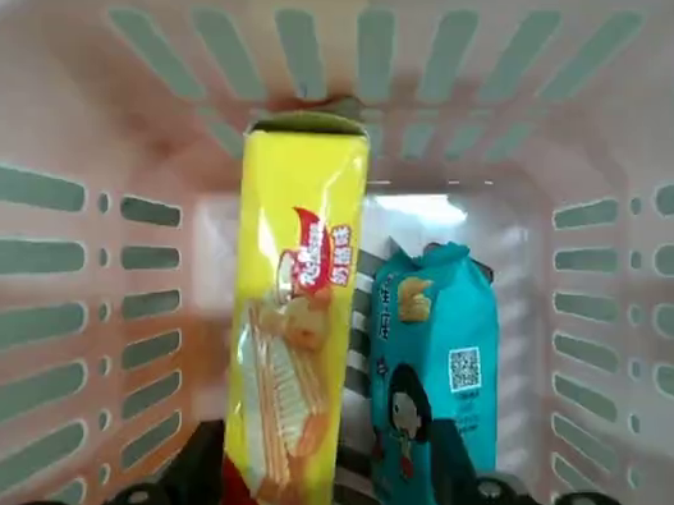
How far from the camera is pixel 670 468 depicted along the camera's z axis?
0.424ft

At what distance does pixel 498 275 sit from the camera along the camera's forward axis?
0.721 ft

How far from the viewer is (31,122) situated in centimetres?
11.6

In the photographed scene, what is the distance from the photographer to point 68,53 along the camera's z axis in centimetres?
10.7

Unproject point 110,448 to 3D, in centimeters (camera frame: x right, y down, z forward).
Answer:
(-7.1, 6.2, 15.7)

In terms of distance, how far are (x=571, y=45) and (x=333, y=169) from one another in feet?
0.203

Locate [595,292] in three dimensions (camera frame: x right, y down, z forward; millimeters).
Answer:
(91, 14, 169)

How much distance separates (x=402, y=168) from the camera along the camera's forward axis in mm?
207

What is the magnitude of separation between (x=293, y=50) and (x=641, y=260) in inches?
4.56

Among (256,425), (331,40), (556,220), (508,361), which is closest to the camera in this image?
(331,40)

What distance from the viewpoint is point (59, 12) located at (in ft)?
0.310

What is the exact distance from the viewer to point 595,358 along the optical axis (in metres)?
0.169

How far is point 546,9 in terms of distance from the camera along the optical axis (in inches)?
3.64

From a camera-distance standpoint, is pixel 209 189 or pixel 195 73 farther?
pixel 209 189

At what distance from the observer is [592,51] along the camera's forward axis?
10.8 cm

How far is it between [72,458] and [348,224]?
0.329 feet

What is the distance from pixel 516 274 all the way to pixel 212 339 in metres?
0.138

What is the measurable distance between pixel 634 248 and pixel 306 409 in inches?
4.29

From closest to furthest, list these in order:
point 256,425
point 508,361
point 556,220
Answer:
point 256,425, point 556,220, point 508,361

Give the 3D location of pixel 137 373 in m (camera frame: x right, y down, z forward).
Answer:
(-0.069, 0.042, 0.173)

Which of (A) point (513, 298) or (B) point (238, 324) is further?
(A) point (513, 298)

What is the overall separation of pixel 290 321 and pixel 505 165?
119 mm

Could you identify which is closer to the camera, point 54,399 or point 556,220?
point 54,399
